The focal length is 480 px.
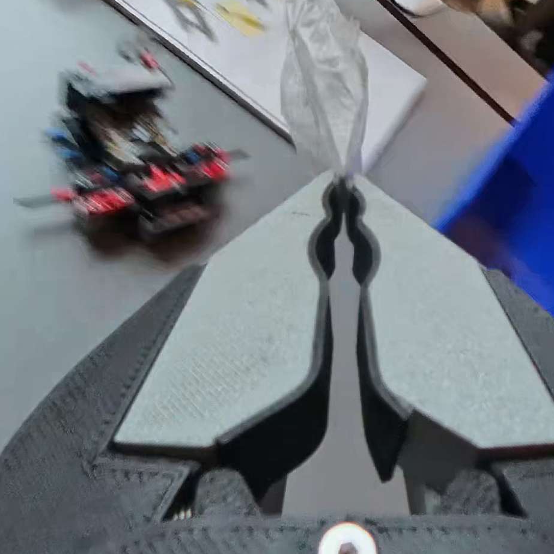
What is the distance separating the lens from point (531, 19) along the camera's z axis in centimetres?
174.2

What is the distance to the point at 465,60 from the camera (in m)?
0.540

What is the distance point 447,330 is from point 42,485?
0.199ft

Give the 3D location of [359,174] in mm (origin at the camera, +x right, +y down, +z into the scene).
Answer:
(23, -29, 126)

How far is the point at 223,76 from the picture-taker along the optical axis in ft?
1.201

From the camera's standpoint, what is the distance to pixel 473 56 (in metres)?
0.550

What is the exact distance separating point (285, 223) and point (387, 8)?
1.739ft

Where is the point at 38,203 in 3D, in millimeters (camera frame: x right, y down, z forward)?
(-122, -42, 273)

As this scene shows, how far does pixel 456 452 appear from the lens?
2.57 inches

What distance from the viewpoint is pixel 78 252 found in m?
0.276

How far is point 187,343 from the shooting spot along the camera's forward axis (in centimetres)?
8.4

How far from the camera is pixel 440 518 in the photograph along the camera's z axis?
55 mm

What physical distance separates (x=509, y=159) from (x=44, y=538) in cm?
52.3

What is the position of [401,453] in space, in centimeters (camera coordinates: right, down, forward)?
(1.9, 2.6, 7.4)

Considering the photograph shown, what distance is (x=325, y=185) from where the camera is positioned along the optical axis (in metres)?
0.121
